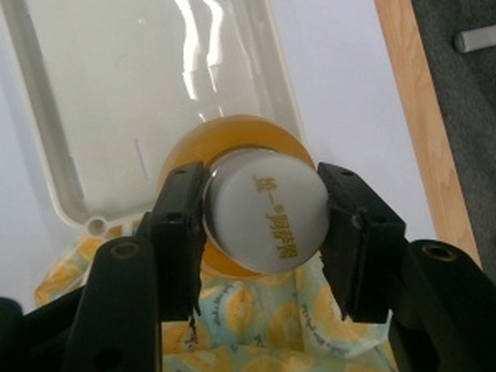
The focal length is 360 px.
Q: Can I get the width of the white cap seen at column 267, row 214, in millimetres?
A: The width across the white cap seen at column 267, row 214 works out to 31 millimetres.
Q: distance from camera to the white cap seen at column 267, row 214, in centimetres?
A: The estimated depth of the white cap seen at column 267, row 214 from the camera is 9.0 centimetres.
